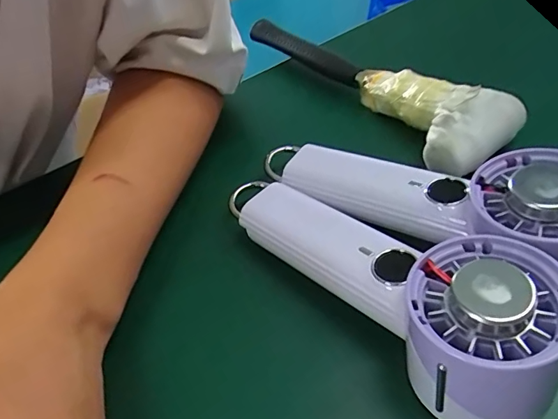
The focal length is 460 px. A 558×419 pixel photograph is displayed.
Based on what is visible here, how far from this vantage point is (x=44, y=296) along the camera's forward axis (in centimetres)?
21.0

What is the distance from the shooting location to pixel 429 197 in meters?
0.245

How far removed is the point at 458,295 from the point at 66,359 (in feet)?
0.543

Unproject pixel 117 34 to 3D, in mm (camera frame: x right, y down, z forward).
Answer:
(-91, -99, 260)

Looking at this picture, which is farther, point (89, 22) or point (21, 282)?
point (89, 22)

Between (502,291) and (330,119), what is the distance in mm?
197

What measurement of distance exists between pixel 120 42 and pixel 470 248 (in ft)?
0.716

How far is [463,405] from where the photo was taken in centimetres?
18.2

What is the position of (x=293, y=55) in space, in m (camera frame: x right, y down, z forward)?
(0.013, -0.139, 0.413)

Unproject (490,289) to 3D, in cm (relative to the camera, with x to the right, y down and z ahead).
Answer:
(8.2, 3.1, 17.8)

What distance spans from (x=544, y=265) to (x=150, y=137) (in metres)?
0.222

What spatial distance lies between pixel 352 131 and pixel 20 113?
21.0cm

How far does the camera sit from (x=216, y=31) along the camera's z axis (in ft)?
0.894

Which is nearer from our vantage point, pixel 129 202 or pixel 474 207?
pixel 474 207

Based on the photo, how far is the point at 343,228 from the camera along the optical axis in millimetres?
252

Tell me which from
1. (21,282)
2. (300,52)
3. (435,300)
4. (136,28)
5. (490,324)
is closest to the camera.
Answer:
(490,324)

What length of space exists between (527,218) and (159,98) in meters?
0.222

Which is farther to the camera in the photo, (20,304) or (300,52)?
(300,52)

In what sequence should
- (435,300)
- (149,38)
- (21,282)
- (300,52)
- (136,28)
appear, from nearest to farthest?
1. (435,300)
2. (21,282)
3. (136,28)
4. (149,38)
5. (300,52)

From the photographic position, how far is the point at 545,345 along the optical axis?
0.172 meters

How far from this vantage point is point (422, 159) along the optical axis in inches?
11.95

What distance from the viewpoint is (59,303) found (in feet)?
0.690

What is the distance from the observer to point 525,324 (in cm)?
17.4
